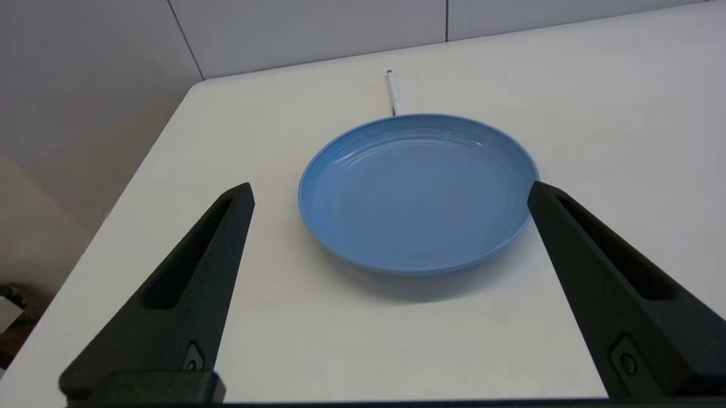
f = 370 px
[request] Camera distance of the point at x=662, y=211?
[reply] It's roughly 28.4 cm from the lens.
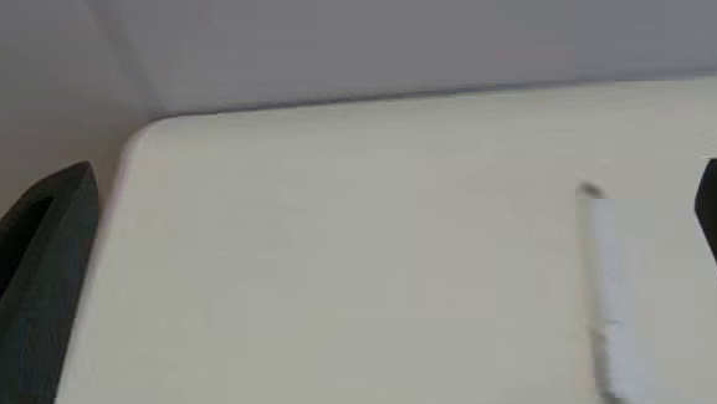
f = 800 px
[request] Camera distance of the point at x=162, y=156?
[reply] It's roughly 57.9 cm from the lens.
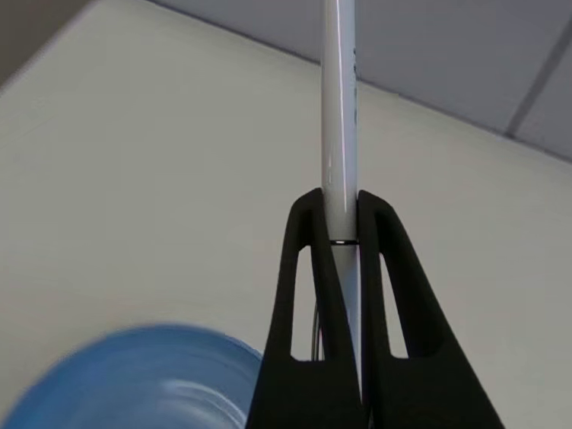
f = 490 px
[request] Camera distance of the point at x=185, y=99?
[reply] It's roughly 44.4 cm from the lens.
